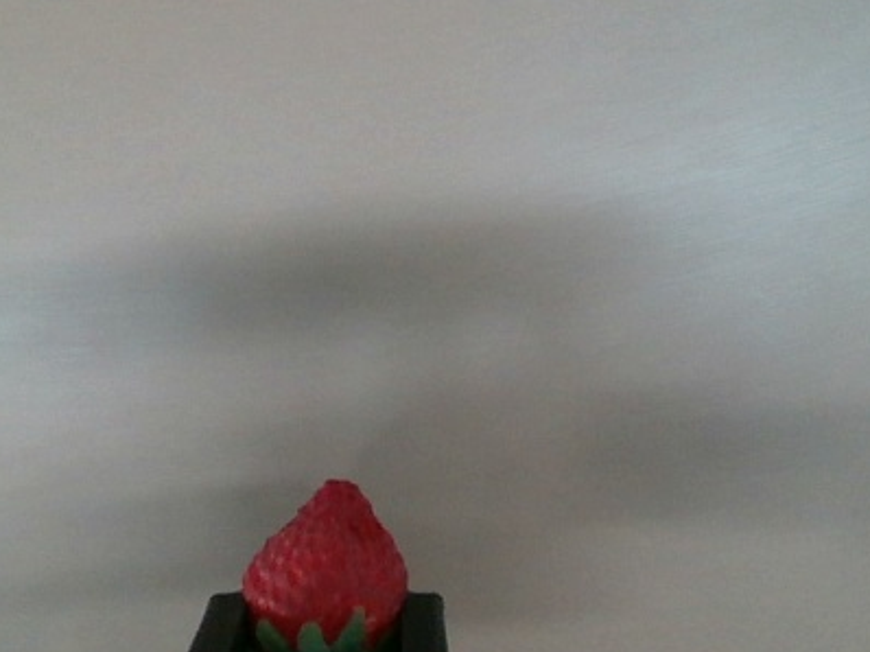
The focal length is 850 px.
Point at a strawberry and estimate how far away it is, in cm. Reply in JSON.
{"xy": [324, 583], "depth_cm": 14.7}
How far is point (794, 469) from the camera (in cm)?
21.8
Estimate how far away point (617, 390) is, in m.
0.23
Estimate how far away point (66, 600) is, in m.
0.27
